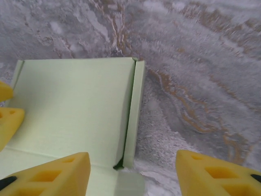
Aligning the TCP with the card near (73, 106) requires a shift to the left.
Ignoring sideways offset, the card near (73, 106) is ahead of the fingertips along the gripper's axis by 6.5 cm.
